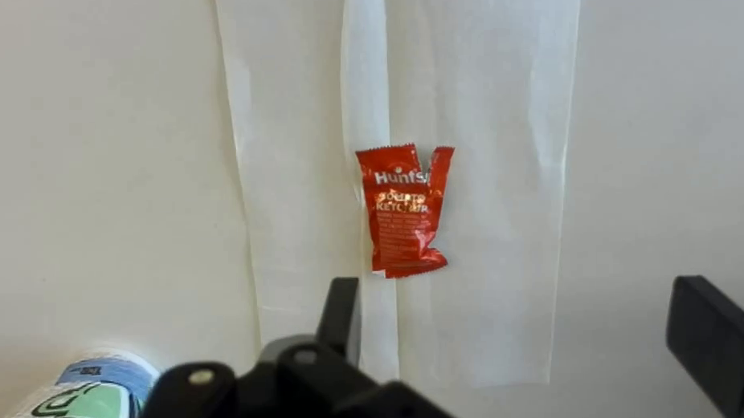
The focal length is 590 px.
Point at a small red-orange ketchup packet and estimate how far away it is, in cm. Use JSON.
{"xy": [404, 210], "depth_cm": 28.2}
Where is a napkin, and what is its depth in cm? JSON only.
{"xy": [484, 130], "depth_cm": 27.0}
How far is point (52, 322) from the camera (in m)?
0.320
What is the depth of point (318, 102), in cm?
26.7
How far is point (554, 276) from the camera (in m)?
0.300
